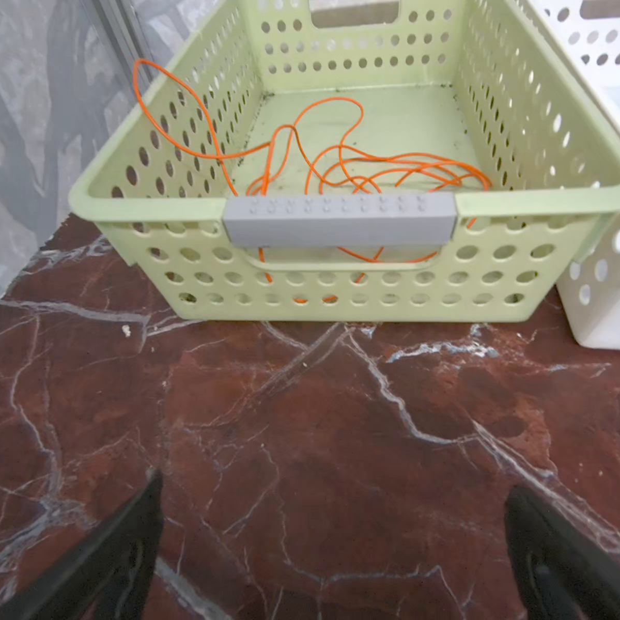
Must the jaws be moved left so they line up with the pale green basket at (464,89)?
Nope.
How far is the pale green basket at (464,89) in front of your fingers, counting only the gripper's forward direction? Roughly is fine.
0.28 meters along the approach axis.
